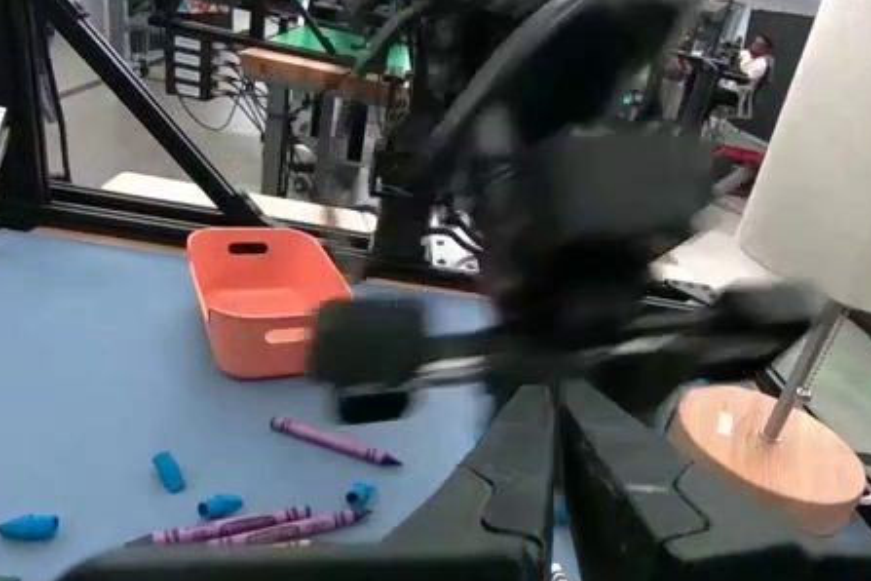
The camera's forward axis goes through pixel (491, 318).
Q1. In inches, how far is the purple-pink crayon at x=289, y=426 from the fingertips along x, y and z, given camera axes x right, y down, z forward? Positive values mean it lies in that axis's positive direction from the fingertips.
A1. (-5.8, 2.2, 12.3)

